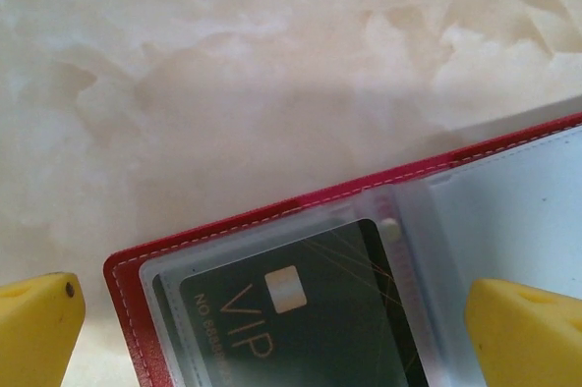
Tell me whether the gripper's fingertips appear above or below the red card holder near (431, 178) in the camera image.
Below
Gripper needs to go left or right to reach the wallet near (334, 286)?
Right
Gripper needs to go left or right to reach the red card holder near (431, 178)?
Right
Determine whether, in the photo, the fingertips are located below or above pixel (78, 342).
Above
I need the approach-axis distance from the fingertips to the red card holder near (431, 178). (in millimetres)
About 20 mm
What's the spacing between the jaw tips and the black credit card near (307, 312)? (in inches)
About 0.4 in
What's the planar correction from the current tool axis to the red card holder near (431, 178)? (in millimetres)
Right by 41 mm, up by 22 mm
